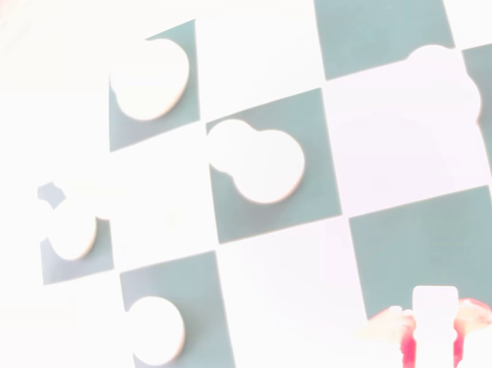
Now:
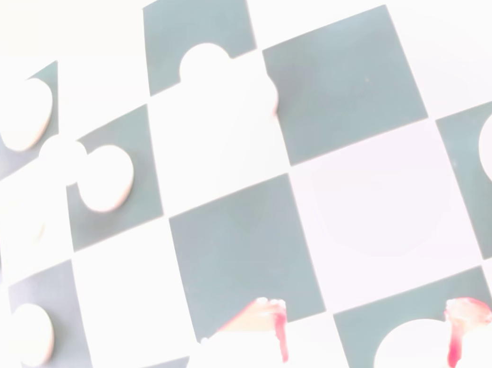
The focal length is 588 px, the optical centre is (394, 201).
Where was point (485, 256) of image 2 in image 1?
out of view
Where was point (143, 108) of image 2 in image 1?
[316, 92]
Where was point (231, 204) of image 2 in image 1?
[424, 210]
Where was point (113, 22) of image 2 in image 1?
out of view
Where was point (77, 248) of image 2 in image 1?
[224, 239]
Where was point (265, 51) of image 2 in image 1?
[465, 52]
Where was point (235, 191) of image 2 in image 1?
[430, 197]
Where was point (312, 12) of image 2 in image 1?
out of view
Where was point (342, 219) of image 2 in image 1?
out of view
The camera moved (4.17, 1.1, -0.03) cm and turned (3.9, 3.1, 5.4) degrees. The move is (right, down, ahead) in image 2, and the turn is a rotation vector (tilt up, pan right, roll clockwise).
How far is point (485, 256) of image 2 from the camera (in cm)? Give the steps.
In image 1: out of view, so can't triangulate
Estimated depth ≈ 13.1 cm
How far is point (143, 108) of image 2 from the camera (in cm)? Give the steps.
In image 1: (316, 92)
Lens distortion: too large to triangulate
Estimated depth ≈ 15.5 cm
